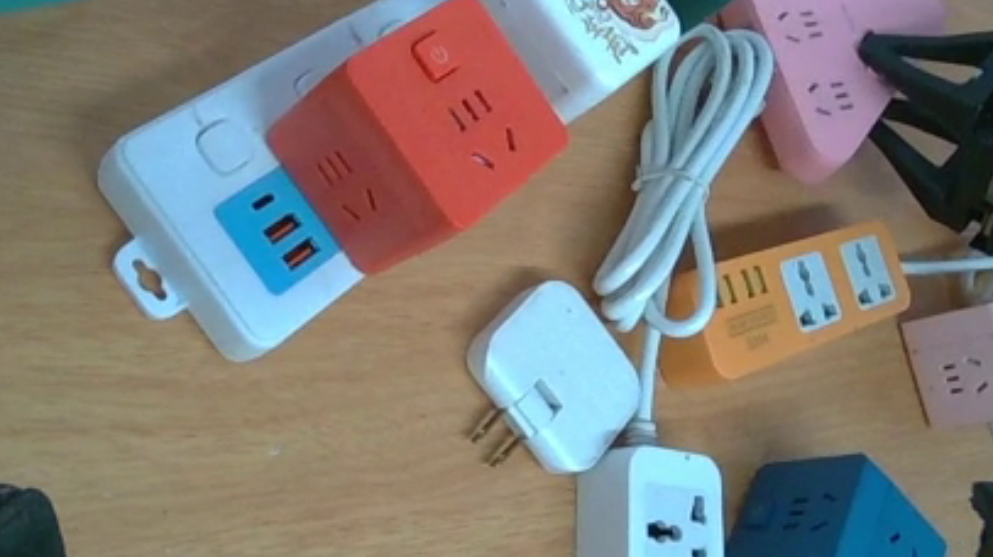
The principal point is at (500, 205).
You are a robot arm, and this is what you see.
> Can you work out the 3D position of the white corded plug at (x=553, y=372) relative to the camera? Please use x forward, y left, z up and give the numbers in cm.
(36.5, -2.0, -6.4)
